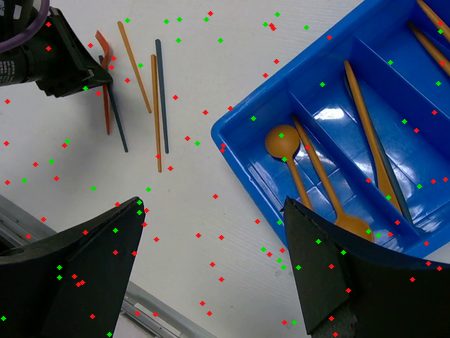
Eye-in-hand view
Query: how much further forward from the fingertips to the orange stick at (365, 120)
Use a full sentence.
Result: The approach-axis offset between the TCP and the orange stick at (365, 120) is 14.5 cm.
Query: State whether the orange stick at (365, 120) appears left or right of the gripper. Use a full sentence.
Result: To center on the orange stick at (365, 120), the arm must translate right.
